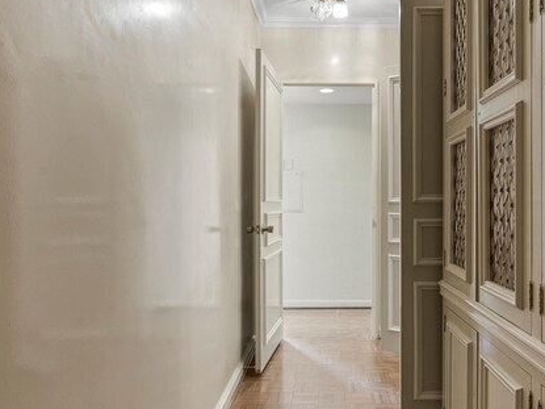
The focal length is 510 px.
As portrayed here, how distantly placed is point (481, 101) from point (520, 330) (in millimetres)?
723

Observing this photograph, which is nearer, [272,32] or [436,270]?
[436,270]

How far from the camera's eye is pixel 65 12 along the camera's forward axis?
1.07m

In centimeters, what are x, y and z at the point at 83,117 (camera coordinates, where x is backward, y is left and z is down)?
(-115, 40, -19)

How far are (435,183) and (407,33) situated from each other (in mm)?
639

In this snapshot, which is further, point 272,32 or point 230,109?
point 272,32

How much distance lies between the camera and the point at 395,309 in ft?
12.2

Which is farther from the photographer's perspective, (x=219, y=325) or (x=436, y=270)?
(x=219, y=325)

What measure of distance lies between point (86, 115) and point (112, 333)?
0.53 metres

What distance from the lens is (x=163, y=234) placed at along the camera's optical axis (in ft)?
5.57

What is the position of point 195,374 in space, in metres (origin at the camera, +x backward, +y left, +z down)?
(-2.07, 0.31, 0.68)

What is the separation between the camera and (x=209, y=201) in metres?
2.38

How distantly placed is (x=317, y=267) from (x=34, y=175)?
4.67 meters

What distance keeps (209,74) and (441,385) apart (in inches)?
67.6

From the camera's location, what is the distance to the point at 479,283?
155cm

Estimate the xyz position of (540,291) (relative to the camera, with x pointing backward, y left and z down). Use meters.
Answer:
(-1.11, -0.62, 0.20)

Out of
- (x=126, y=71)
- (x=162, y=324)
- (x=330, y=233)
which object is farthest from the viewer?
(x=330, y=233)

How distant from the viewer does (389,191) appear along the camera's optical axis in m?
3.82

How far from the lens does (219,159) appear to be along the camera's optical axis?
2.64m

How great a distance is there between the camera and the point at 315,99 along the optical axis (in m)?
5.24

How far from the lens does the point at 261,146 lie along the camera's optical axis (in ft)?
10.7

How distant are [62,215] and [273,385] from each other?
7.50 ft

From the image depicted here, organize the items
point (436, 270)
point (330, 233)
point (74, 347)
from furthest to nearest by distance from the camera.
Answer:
point (330, 233)
point (436, 270)
point (74, 347)
